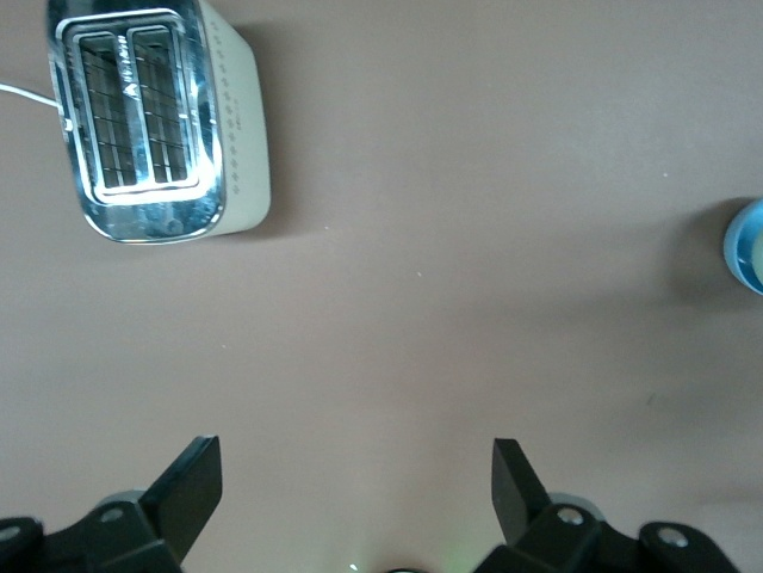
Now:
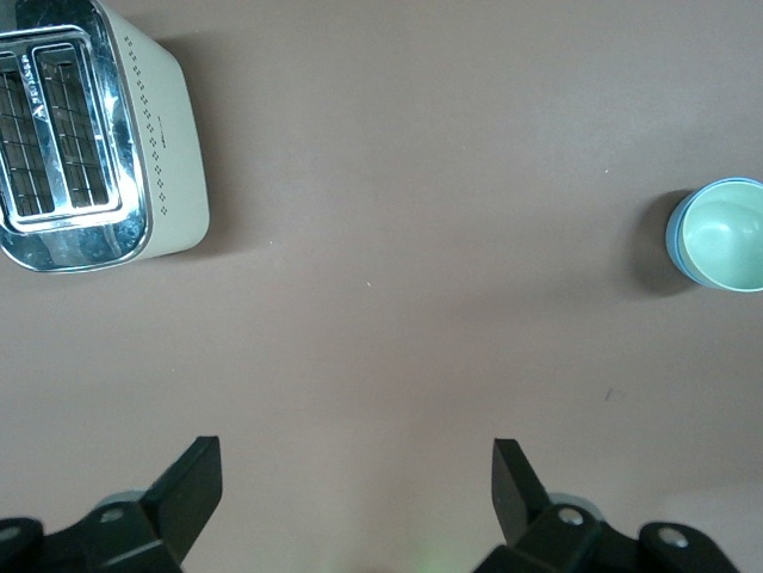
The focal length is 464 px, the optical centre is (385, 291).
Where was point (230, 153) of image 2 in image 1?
[294, 138]
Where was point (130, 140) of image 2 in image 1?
[212, 120]
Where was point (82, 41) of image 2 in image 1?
[175, 24]
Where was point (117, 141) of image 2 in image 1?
[200, 121]
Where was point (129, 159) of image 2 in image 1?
[209, 138]
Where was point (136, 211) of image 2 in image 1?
[213, 189]
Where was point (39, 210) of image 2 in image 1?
[121, 183]
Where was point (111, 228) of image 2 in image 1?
[188, 204]
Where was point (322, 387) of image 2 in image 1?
[366, 372]
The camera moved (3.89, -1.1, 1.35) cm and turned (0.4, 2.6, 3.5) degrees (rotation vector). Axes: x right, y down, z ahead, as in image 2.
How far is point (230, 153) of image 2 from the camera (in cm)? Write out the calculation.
Same point in image 1: (294, 138)
Lens distortion: small
With the camera's turn undone = (294, 138) rotated by (-0.4, -2.6, -3.5) degrees = (263, 147)
Shift in x = 263 - 230 = 33 px
Pixels from centre = 263 - 385 = -122 px
Depth = (focal length · move right - pixels from centre · move ahead) / shift = (464 · 3.89 - (-122) · 1.35) / 33 = (1804.96 - (-164.7)) / 33 = 1969.66 / 33 = 59.7 cm
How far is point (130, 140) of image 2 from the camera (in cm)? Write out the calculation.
Same point in image 1: (212, 120)
Lens distortion: small
With the camera's turn undone = (212, 120) rotated by (-0.4, -2.6, -3.5) degrees = (178, 132)
Shift in x = 178 - 130 = 48 px
Pixels from centre = 178 - 385 = -207 px
Depth = (focal length · move right - pixels from centre · move ahead) / shift = (464 · 3.89 - (-207) · 1.35) / 48 = (1804.96 - (-279.45)) / 48 = 2084.41 / 48 = 43.4 cm
